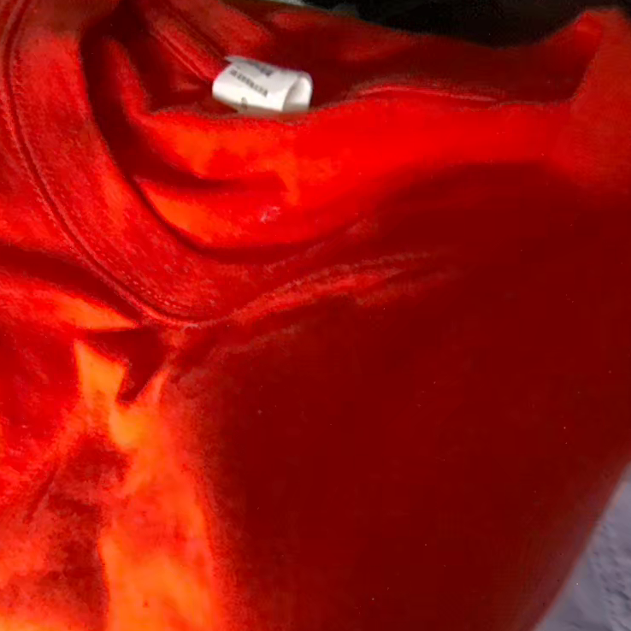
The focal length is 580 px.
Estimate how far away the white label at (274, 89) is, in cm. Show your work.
Real size ~ 2.8 cm
Endpoints: (217, 77), (310, 97)
Apparent size = sqrt((310 - 217)**2 + (97 - 77)**2) = 95 px
Depth = focal length * real size / apparent size = 580 * 2.8 / 95 = 17.1 cm
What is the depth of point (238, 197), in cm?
16.9
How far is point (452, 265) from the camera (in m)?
0.15
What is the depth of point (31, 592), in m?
0.14
